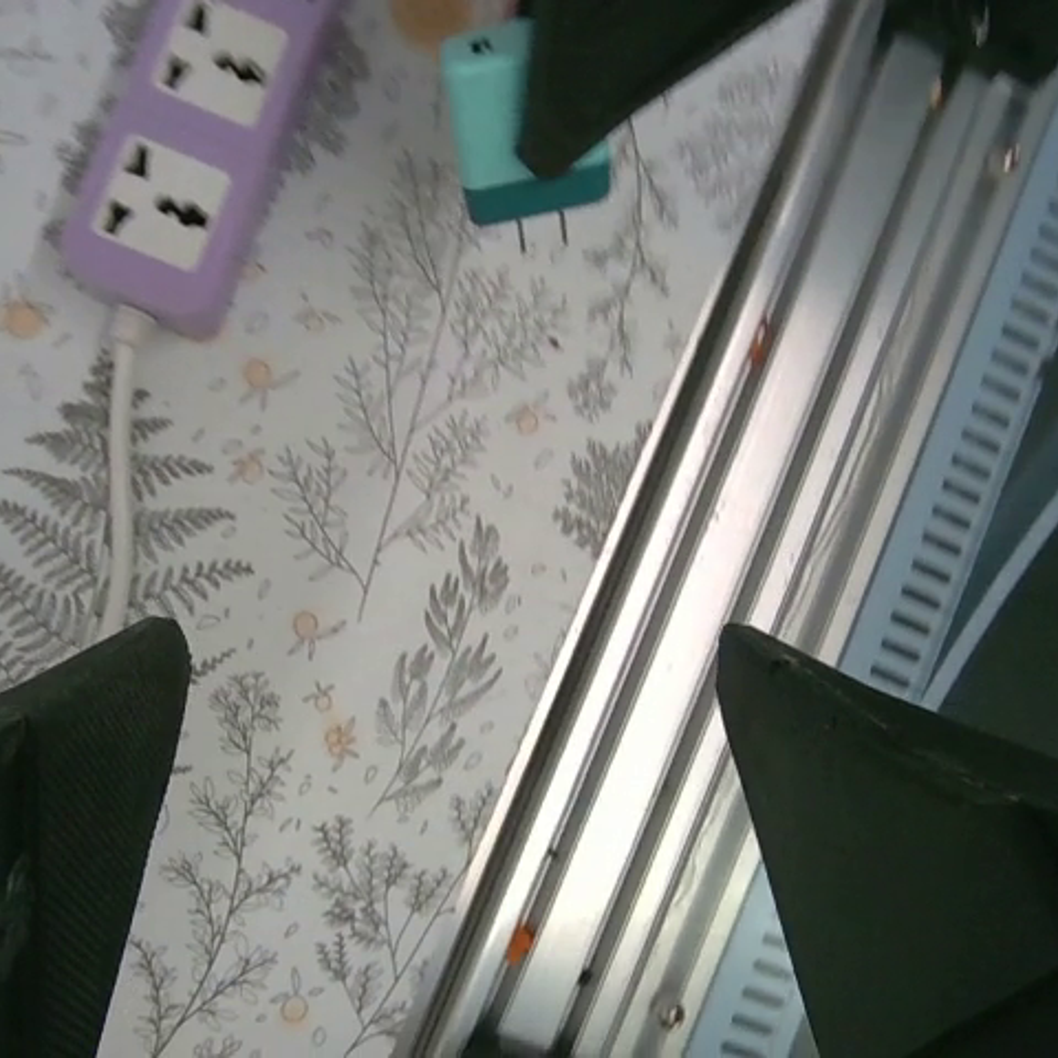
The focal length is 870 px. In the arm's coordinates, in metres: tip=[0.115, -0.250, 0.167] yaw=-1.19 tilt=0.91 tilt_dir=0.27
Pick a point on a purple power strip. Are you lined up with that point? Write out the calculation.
Purple power strip: pixel (181, 170)
Going straight down, the gripper lands at: (394, 598)
Offset right in the image ≈ -0.069 m
Offset up in the image ≈ 0.135 m
Image right, in the arm's axes = (cos(yaw), sin(yaw)) = (cos(-1.19), sin(-1.19)) = (0.372, -0.928)
Image up, in the arm's axes = (-sin(yaw), cos(yaw)) = (0.928, 0.372)
Move = offset right · image right + offset up · image up = -0.069 · (0.372, -0.928) + 0.135 · (0.928, 0.372) = (0.100, 0.114) m
Goal = tip + move = (0.115, -0.250) + (0.100, 0.114) = (0.215, -0.136) m
Length of the move = √(0.100² + 0.114²) = 0.152 m
Lined up (within 0.02 m)? 0.152 ≥ 0.02, so no
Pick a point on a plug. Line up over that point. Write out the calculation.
Plug: pixel (481, 60)
Going straight down, the gripper lands at: (394, 598)
Offset right in the image ≈ 0.015 m
Offset up in the image ≈ 0.138 m
Image right, in the arm's axes = (cos(yaw), sin(yaw)) = (cos(-1.19), sin(-1.19)) = (0.372, -0.928)
Image up, in the arm's axes = (-sin(yaw), cos(yaw)) = (0.928, 0.372)
Move = offset right · image right + offset up · image up = 0.015 · (0.372, -0.928) + 0.138 · (0.928, 0.372) = (0.134, 0.037) m
Goal = tip + move = (0.115, -0.250) + (0.134, 0.037) = (0.249, -0.213) m
Length of the move = √(0.134² + 0.037²) = 0.139 m
Lined up before moving (within 0.02 m)? 0.139 ≥ 0.02, so no
